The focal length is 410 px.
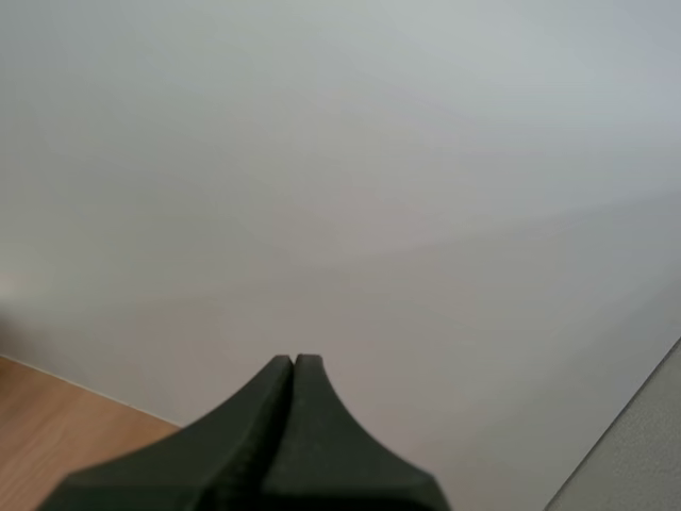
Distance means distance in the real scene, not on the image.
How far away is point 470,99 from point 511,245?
0.162 meters

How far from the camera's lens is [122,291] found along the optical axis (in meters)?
0.515

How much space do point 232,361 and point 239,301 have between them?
0.088 metres

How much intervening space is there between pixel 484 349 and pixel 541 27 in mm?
352

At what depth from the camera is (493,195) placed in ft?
1.428

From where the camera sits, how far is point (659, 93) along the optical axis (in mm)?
389

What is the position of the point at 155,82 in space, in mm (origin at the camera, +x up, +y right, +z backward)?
(184, -194, -424)

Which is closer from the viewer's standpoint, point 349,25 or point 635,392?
point 349,25

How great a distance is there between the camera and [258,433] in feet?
0.237

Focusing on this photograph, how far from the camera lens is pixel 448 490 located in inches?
22.93

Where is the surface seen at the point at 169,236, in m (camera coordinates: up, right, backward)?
(0.027, -0.204, -0.484)

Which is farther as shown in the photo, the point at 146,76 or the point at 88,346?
the point at 88,346

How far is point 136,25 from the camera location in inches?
16.00

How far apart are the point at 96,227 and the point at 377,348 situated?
0.370 metres

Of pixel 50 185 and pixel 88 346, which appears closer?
pixel 50 185

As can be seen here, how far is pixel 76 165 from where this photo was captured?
463 millimetres

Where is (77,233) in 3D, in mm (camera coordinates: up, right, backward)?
(32, -321, -493)

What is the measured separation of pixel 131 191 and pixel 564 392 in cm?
58.2

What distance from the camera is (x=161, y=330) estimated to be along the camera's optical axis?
1.737 ft

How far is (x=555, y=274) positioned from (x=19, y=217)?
635 mm

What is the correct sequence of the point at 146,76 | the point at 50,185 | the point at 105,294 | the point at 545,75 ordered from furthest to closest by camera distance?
the point at 105,294 > the point at 50,185 > the point at 146,76 > the point at 545,75

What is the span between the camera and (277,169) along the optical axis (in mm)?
445

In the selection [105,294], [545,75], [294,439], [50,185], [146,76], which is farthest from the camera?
[105,294]
